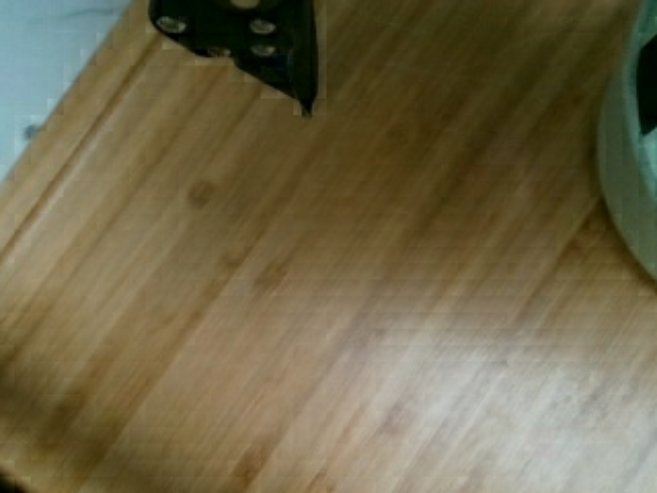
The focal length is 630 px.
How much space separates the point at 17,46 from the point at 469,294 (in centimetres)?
20.2

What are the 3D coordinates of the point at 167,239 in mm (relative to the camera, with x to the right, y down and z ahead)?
(-54, -2, 215)

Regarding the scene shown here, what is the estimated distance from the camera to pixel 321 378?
20.0cm

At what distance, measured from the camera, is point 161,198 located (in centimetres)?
21.7

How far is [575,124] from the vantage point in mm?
197

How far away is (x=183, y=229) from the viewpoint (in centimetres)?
21.4

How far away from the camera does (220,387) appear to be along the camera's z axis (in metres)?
0.205

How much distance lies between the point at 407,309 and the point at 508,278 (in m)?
0.032

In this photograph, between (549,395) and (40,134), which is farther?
(40,134)

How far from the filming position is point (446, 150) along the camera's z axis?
0.667 feet

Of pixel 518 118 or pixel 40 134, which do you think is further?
pixel 40 134

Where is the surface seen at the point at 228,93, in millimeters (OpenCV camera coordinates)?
(-34, -53, 219)

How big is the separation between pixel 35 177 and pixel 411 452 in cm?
15.8

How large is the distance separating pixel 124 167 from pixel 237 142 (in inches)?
1.60

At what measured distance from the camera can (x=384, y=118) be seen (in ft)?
0.683

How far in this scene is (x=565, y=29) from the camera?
201 mm

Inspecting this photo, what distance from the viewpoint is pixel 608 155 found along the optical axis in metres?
0.175

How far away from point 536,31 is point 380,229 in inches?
3.19

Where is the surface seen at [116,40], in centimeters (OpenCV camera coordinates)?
(-7.6, -7.4, 22.8)

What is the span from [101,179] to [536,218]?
5.76 inches

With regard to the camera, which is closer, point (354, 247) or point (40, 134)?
point (354, 247)
